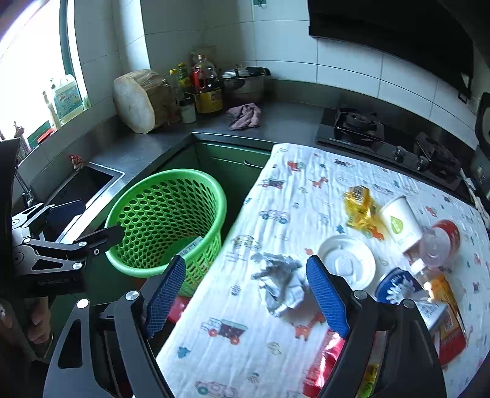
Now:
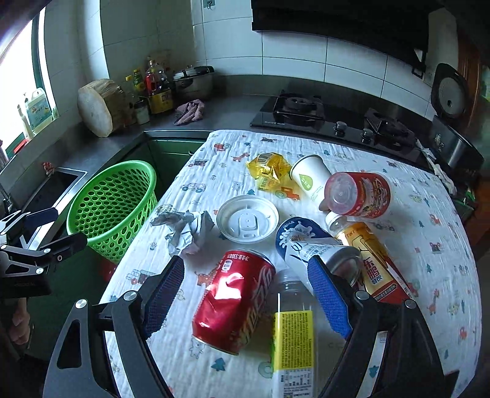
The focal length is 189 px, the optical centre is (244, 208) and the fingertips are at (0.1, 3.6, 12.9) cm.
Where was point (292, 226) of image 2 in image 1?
[400, 282]
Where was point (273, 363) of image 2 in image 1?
out of view
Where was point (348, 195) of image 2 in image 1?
[441, 250]
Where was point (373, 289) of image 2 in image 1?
[444, 335]
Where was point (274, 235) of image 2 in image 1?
[374, 285]
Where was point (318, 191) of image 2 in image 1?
[407, 237]
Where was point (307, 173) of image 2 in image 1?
[399, 216]
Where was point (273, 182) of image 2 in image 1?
[365, 221]
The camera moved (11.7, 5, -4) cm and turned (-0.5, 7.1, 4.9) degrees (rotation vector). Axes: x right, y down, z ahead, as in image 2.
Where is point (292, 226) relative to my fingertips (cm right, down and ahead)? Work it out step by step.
In image 1: (400, 282)
Lens distortion: too large to triangulate
Depth: about 21.8 cm
Right of the camera: about 5.7 cm
Down from the camera: about 2.2 cm
Offset = (right, down, depth) - fingertips = (5.7, 2.2, 21.8) - (0.1, 3.6, 12.9) = (5.6, -1.4, 8.9) cm
If I closed now, would that point be between the fingertips? no
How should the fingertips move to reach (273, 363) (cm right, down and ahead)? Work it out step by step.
In image 1: out of view, so can't triangulate
Depth: about 13.3 cm
Right of the camera: about 2.8 cm
Down from the camera: about 14.8 cm
Offset = (right, down, depth) - fingertips = (2.8, 14.8, 13.3) - (0.1, 3.6, 12.9) = (2.7, 11.2, 0.4) cm
If I closed now, would that point be between the fingertips? no
